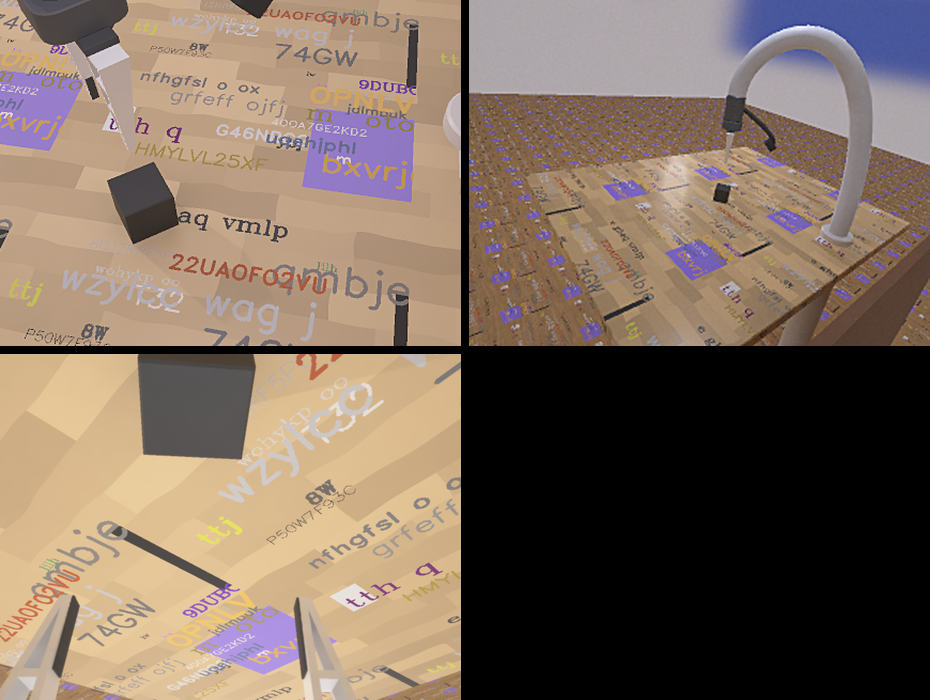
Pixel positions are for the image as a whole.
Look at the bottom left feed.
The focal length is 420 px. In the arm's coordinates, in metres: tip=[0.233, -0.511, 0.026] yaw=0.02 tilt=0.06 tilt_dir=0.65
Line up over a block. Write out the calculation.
Block: pixel (195, 403)
Going straight down, the gripper lands at: (190, 430)
Error right in the image ≈ 0.002 m
Error up in the image ≈ 0.013 m
Image right, in the arm's axes = (cos(yaw), sin(yaw)) = (cos(0.02), sin(0.02)) = (1.000, 0.020)
Image up, in the arm's axes = (-sin(yaw), cos(yaw)) = (-0.020, 1.000)
Move = error right × image right + error up × image up = 0.002 × (1.000, 0.020) + 0.013 × (-0.020, 1.000) = (0.002, 0.013) m
Goal = tip + move = (0.233, -0.511) + (0.002, 0.013) = (0.235, -0.498) m
Distance to move = √(0.002² + 0.013²) = 0.013 m
Lined up to begin with (within 0.02 m)? 0.013 < 0.02, so yes
